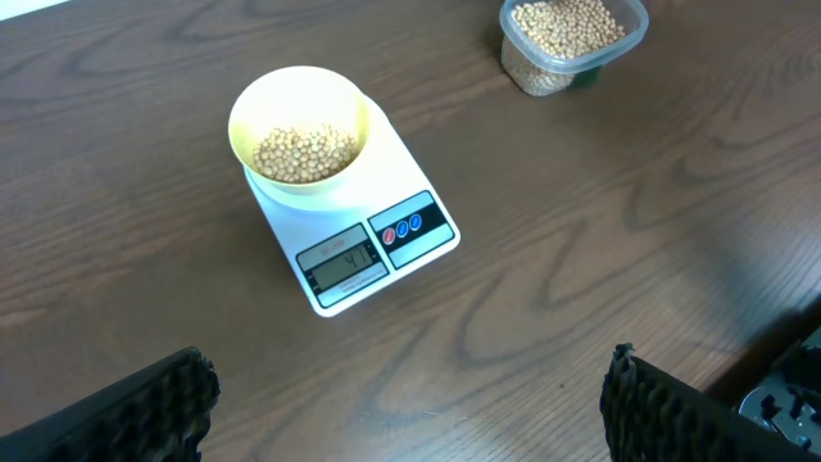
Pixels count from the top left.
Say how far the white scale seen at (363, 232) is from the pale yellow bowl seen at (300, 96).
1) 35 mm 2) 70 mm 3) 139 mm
3
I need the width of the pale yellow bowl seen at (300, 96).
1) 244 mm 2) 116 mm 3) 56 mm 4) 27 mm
2
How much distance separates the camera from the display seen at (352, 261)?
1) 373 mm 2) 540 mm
1
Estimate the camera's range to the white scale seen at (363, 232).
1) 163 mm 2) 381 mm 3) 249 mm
2
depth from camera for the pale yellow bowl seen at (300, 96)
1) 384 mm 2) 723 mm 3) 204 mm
1
